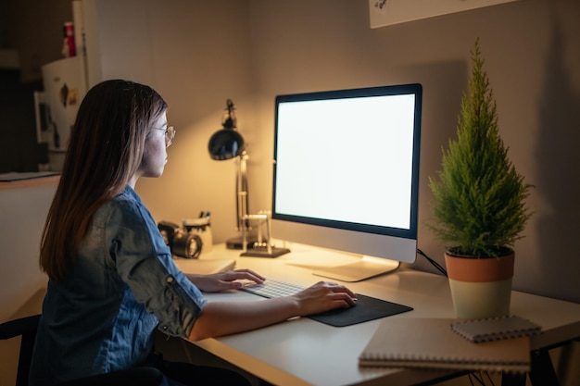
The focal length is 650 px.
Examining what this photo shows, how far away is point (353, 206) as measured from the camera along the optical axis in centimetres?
177

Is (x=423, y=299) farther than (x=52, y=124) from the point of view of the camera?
No

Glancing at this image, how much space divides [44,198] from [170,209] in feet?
1.39

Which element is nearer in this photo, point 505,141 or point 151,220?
point 151,220

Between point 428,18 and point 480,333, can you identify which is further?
point 428,18

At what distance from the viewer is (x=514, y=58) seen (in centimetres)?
157

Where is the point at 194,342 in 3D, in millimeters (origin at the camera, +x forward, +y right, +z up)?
(1312, -195, -303)

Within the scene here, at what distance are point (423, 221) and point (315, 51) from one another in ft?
2.31

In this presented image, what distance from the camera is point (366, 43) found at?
6.42ft

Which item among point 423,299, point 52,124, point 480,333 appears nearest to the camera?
point 480,333

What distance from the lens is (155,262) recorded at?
1241mm

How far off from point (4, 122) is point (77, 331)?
9.73 ft

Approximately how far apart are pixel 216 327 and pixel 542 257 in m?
0.82

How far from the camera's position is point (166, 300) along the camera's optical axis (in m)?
1.24

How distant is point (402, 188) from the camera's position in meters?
1.63

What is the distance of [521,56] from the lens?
5.10ft

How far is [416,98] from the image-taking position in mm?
1590

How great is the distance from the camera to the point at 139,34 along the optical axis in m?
2.12

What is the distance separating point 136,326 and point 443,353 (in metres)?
0.64

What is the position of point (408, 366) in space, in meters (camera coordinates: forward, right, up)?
(1.13, 0.21, -0.30)

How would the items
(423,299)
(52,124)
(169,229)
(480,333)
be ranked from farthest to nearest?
(52,124), (169,229), (423,299), (480,333)

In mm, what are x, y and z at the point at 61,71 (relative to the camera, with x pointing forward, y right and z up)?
(2426, -859, 456)

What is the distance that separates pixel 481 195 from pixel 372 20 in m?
0.78
